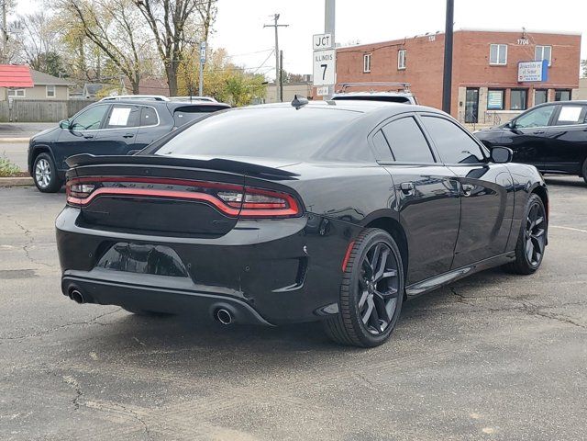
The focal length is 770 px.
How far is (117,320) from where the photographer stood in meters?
5.34

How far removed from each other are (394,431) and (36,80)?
73.5 meters

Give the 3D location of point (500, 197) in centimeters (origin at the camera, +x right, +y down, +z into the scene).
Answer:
(166, -18, 616)

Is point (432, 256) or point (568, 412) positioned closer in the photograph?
point (568, 412)

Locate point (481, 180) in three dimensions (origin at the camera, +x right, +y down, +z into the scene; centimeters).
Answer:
(145, -31, 592)

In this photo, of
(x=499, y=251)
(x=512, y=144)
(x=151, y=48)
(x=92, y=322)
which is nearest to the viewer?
(x=92, y=322)

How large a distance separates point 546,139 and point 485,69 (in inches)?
1556

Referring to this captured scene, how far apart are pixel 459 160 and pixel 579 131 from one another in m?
9.42

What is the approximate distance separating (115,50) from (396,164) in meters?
44.7

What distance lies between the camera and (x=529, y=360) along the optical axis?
14.7ft

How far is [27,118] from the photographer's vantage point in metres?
54.8

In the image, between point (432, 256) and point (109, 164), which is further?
point (432, 256)

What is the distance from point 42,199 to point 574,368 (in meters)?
9.99

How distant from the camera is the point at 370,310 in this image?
464 centimetres

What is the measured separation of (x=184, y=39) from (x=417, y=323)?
40.3 meters

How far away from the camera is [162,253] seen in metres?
4.21

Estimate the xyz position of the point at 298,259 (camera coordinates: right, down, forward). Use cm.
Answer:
(3, 21, 411)

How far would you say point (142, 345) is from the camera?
4.75 m

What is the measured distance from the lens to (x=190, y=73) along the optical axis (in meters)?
47.6

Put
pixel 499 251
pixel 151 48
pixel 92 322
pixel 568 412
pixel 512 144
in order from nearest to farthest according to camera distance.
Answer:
pixel 568 412 < pixel 92 322 < pixel 499 251 < pixel 512 144 < pixel 151 48

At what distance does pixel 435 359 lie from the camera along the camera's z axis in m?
4.49

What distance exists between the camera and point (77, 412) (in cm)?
369

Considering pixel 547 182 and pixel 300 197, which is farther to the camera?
pixel 547 182
